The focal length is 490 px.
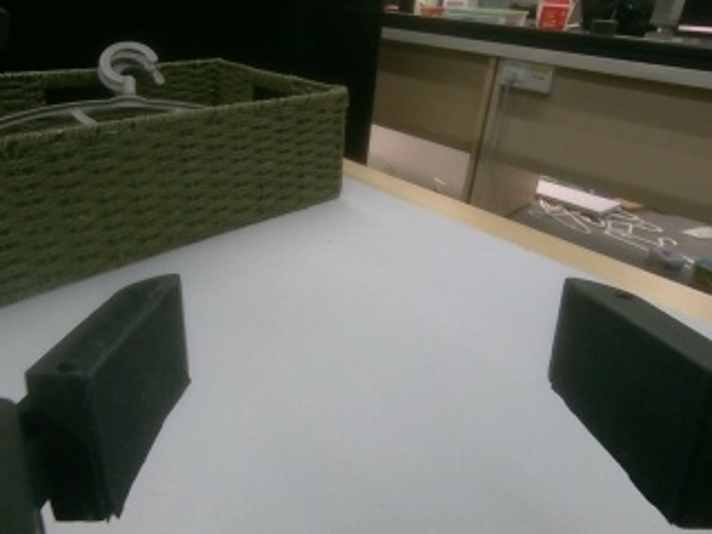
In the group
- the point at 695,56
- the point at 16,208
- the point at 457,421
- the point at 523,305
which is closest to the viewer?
the point at 457,421

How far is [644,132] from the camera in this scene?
4.942ft

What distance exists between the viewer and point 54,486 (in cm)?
6.5

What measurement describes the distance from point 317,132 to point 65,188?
24.8cm

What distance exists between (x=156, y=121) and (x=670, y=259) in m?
2.024

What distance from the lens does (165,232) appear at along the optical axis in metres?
0.416

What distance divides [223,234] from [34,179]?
0.172m

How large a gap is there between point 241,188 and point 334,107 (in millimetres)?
134

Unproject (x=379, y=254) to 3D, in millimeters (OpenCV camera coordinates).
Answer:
(21, -11, 452)

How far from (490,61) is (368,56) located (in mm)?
704

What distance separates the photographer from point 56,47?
25.11 inches

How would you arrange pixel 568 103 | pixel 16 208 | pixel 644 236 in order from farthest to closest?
pixel 644 236 → pixel 568 103 → pixel 16 208

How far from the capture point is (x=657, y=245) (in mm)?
2023

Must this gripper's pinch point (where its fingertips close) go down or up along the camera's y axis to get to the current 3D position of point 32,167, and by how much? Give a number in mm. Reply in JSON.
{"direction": "up", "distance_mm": 76}

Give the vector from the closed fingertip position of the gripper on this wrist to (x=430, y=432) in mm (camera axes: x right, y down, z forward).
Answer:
(40, 87, 163)

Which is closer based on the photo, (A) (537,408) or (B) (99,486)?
(B) (99,486)

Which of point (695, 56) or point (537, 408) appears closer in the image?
point (537, 408)

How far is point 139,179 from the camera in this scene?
0.380 meters

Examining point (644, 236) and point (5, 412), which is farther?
point (644, 236)

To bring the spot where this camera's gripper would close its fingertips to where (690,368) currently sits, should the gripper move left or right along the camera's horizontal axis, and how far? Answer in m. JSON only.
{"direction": "right", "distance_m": 0.047}

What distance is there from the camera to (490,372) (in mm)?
323

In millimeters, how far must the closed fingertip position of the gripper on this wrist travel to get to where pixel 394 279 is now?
304

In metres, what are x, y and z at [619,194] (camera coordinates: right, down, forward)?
(0.850, -0.234, 1.620)

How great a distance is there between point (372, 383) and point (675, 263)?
196.7 centimetres

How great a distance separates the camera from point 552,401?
0.305 m

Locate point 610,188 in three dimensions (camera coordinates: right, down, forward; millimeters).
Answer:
(827, -258, 1630)

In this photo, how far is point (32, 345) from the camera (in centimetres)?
30.8
